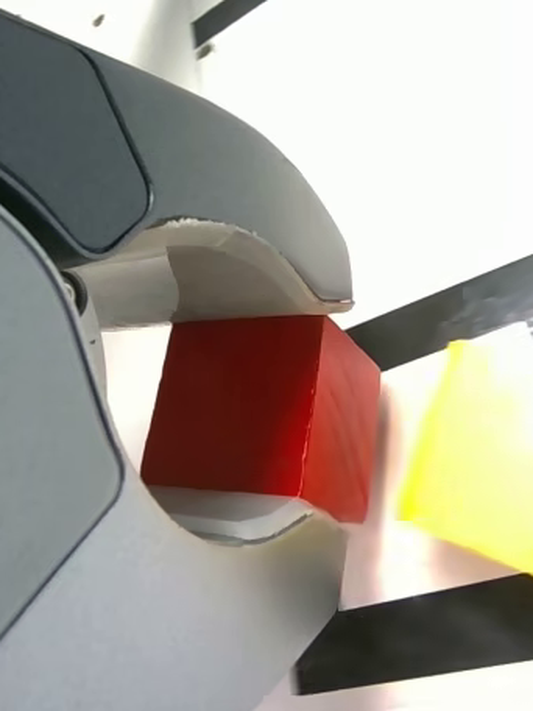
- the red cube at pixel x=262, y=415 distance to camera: 12 cm
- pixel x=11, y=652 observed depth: 5 cm
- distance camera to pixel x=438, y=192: 19 cm
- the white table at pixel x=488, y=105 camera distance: 19 cm
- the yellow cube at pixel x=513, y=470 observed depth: 12 cm
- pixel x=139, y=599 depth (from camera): 7 cm
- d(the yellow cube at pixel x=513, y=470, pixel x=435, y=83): 14 cm
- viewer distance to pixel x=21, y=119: 6 cm
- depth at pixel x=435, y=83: 20 cm
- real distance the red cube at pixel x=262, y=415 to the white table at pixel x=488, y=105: 14 cm
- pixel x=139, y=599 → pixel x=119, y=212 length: 4 cm
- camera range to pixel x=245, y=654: 8 cm
